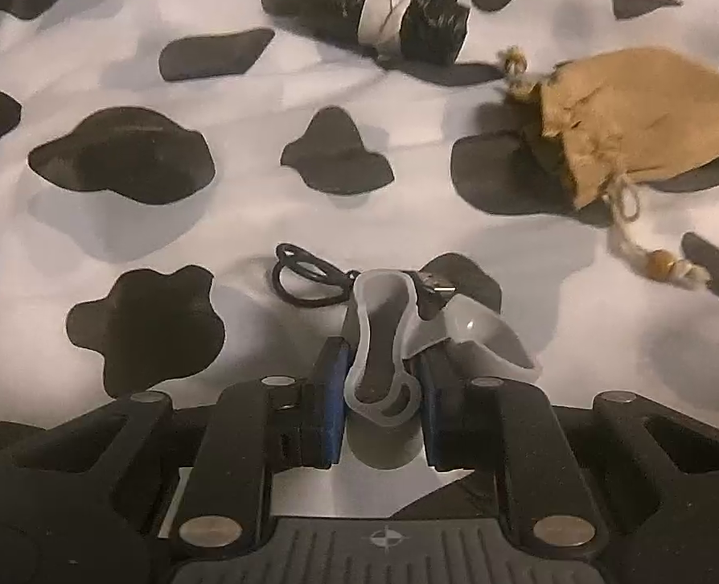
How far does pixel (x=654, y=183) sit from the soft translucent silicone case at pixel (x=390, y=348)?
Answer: ~18.1 centimeters
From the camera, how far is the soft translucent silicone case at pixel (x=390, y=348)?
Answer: ~14.0 centimeters
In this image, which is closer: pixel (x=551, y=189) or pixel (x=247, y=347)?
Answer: pixel (x=247, y=347)
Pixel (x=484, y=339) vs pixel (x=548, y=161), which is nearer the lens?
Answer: pixel (x=484, y=339)
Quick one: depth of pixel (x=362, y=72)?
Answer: ~28.4 centimeters
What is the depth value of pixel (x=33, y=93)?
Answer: ~25.0 centimeters
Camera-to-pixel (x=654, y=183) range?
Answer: ~25.1 centimeters
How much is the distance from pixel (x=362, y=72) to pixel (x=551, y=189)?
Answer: ~11.1 centimeters
